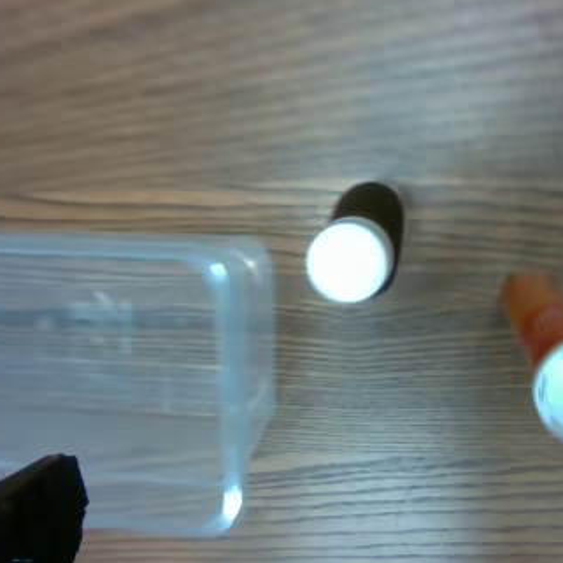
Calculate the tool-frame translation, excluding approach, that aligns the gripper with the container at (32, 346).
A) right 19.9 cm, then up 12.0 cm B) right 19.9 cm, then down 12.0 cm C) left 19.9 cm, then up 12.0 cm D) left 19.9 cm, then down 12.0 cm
D) left 19.9 cm, then down 12.0 cm
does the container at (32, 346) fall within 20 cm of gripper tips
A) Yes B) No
B) No
